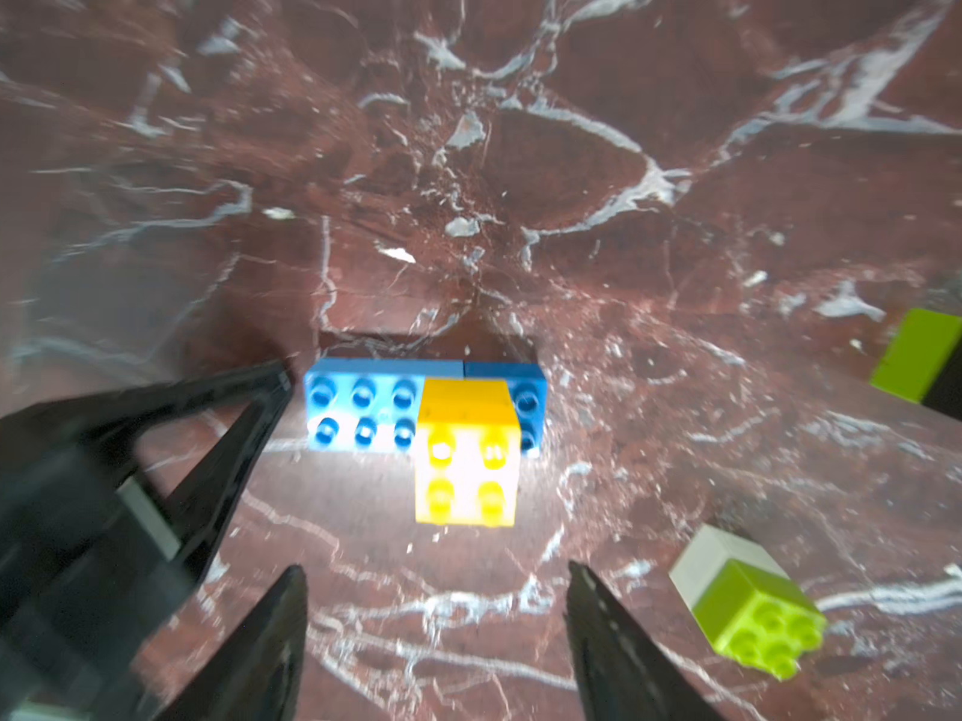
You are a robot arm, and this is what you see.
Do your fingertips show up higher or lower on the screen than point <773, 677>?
higher
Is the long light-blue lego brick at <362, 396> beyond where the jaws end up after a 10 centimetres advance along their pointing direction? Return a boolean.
false
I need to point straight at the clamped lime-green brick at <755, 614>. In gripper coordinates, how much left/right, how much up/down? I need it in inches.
5.0 inches to the right and 2.8 inches down
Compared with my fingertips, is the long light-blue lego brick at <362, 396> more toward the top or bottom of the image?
top
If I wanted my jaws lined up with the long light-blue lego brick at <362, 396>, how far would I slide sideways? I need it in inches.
1.2 inches to the left
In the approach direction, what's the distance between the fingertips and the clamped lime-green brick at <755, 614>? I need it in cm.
~4.0 centimetres
